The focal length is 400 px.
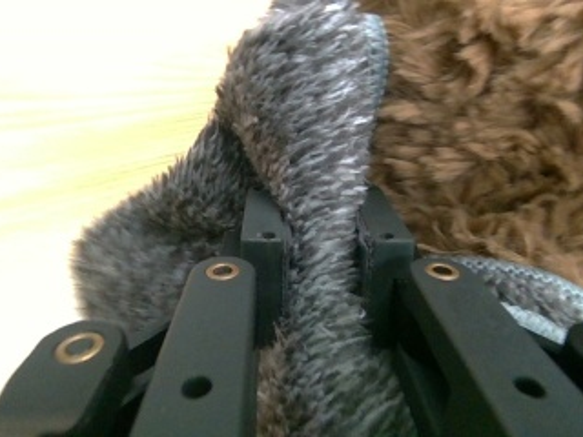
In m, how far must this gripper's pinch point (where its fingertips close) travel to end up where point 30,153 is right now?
0.125

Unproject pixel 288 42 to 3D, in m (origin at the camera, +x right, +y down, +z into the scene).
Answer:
(-0.001, -0.043, 0.096)

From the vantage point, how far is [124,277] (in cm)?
12.3

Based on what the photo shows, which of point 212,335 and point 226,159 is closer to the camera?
point 212,335

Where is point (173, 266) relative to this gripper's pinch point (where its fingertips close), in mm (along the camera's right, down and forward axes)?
(-40, 20, 16)

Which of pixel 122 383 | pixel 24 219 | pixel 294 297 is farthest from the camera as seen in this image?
pixel 24 219

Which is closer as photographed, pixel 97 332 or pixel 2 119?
pixel 97 332

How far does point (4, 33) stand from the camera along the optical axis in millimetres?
183

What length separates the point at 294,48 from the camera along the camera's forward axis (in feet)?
0.315

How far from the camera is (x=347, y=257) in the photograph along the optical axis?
0.302 feet

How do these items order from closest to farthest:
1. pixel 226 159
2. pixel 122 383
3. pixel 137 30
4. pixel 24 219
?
pixel 122 383, pixel 226 159, pixel 24 219, pixel 137 30

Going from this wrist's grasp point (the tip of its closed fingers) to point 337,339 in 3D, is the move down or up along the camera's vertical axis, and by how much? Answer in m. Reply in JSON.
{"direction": "down", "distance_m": 0.031}

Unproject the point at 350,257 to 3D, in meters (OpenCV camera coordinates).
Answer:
(0.014, 0.009, 0.092)

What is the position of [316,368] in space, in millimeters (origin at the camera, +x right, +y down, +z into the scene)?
(5, 32, 84)

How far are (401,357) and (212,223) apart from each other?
7.1 cm

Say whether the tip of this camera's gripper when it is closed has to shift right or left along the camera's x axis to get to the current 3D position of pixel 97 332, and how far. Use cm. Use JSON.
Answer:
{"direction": "left", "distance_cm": 3.4}

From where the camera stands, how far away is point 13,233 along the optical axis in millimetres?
144

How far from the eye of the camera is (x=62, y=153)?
0.165 m

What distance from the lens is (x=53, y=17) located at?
0.645 ft

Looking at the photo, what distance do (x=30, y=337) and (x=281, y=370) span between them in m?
0.097

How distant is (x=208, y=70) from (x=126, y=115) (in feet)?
0.180

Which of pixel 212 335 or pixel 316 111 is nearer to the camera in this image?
pixel 212 335

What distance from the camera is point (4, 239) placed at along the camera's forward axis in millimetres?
142

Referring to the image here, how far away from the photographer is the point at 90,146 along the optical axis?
0.558ft

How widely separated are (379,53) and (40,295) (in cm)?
13.6

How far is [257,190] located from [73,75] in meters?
0.135

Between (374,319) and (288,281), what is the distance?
0.068ft
